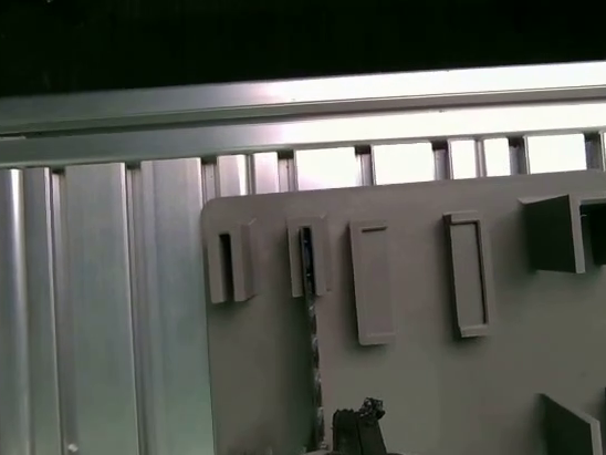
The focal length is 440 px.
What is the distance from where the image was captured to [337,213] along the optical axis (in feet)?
0.706

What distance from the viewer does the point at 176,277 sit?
0.726ft

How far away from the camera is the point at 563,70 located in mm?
220

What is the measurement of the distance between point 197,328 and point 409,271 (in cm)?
10.9

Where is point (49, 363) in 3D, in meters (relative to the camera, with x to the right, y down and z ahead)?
(-0.128, 0.069, 0.223)

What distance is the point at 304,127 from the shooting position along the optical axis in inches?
8.78

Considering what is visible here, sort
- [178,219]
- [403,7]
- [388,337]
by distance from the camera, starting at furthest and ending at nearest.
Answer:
[403,7] → [178,219] → [388,337]

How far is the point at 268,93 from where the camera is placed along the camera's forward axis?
0.223 metres

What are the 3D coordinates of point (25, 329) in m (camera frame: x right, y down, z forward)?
(-0.140, 0.052, 0.224)

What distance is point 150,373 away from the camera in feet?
0.724

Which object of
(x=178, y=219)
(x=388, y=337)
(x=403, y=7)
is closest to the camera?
(x=388, y=337)

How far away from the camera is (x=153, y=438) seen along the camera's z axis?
22.1 cm

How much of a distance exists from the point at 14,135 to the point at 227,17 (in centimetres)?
83.2

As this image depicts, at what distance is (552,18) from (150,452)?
41.86 inches

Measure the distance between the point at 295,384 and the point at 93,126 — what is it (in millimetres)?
167

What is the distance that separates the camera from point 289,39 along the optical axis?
930 mm

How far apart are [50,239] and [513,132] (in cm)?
24.2

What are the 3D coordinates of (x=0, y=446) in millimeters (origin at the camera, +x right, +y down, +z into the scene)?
(-153, 111, 223)

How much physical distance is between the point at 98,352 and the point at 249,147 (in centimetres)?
12.8

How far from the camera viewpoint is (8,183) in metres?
0.226

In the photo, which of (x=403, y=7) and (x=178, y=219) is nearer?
(x=178, y=219)

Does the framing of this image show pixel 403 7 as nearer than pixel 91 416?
No
